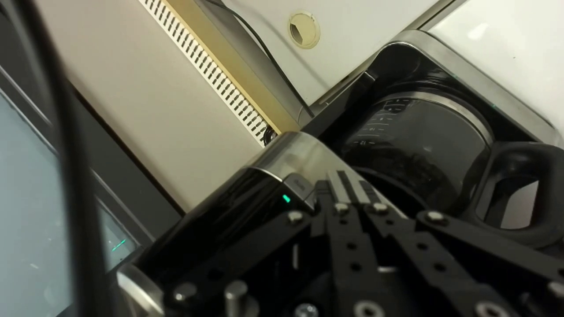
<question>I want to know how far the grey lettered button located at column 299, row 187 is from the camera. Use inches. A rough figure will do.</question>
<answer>That's 7 in.</answer>
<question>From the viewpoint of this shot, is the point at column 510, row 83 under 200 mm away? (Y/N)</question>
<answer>N</answer>
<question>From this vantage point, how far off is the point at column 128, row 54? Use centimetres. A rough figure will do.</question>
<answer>Roughly 60 cm from the viewpoint.</answer>
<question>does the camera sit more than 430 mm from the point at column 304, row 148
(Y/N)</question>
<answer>N</answer>
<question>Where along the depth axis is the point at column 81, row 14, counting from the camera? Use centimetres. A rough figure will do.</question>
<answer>Estimated at 59 cm.</answer>
